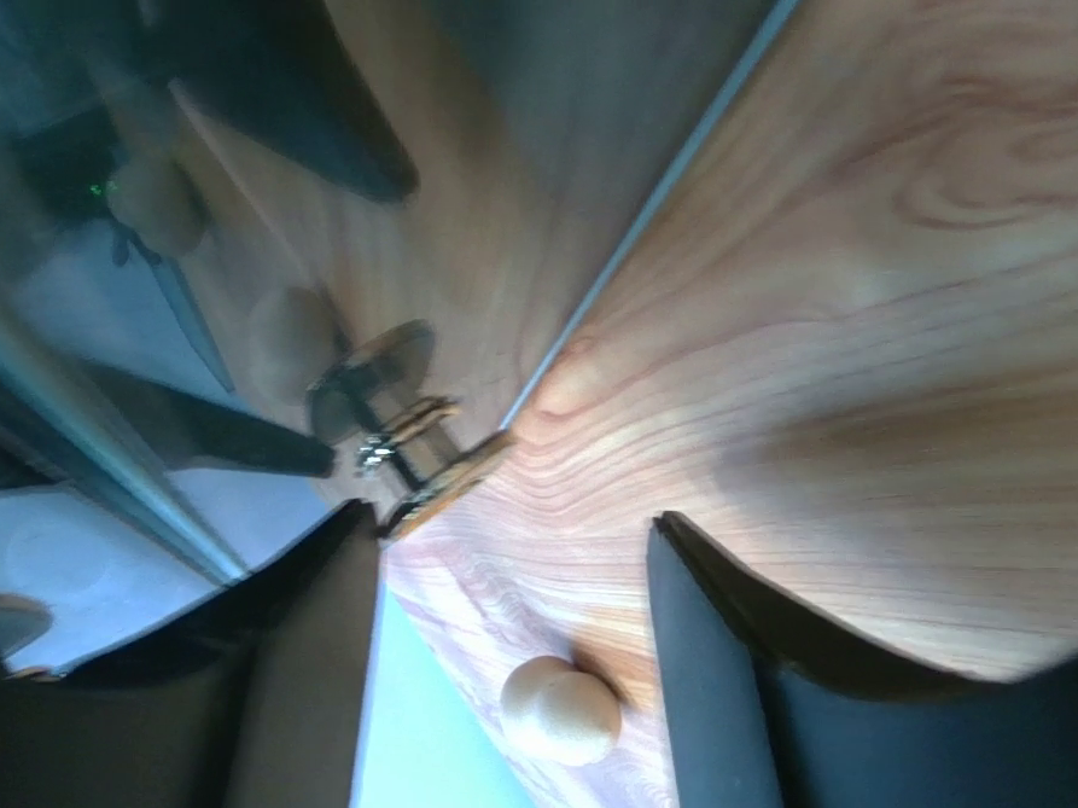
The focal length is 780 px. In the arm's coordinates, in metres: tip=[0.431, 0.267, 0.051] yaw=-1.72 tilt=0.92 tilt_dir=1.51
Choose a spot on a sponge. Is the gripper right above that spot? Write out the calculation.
Sponge: at (559, 710)
Spot straight below the gripper: (659, 429)
Offset right in the picture ≈ -0.003 m
Offset up in the picture ≈ -0.163 m
Picture right, in the arm's axes = (cos(yaw), sin(yaw)) = (cos(-1.72), sin(-1.72)) = (-0.149, -0.989)
Picture up, in the arm's axes = (-sin(yaw), cos(yaw)) = (0.989, -0.149)
Move = offset right × picture right + offset up × picture up = -0.003 × (-0.149, -0.989) + (-0.163) × (0.989, -0.149) = (-0.161, 0.027) m
Goal = tip + move = (0.431, 0.267) + (-0.161, 0.027) = (0.270, 0.294) m
Length of the move = √((-0.161)² + 0.027²) = 0.163 m
Lined up (within 0.02 m)? 0.163 ≥ 0.02, so no
